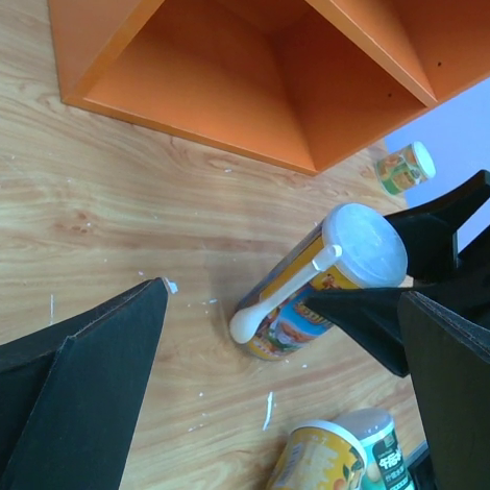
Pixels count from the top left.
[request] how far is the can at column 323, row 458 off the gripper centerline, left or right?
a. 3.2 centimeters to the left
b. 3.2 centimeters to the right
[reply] b
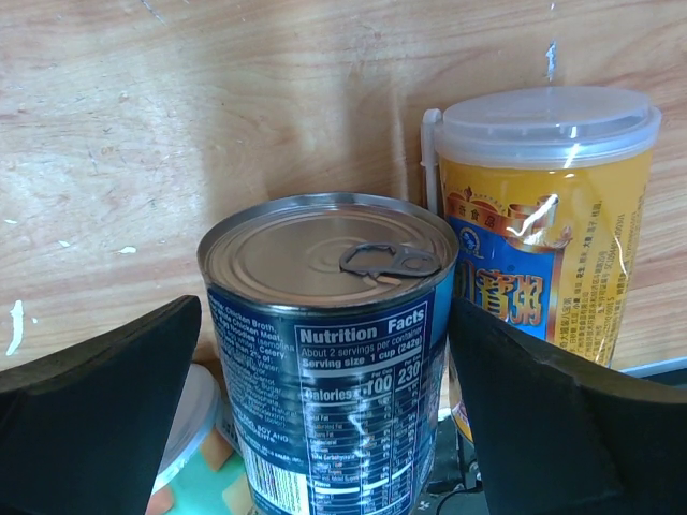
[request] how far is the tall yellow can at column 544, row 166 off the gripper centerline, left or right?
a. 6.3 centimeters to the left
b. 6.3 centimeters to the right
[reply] b
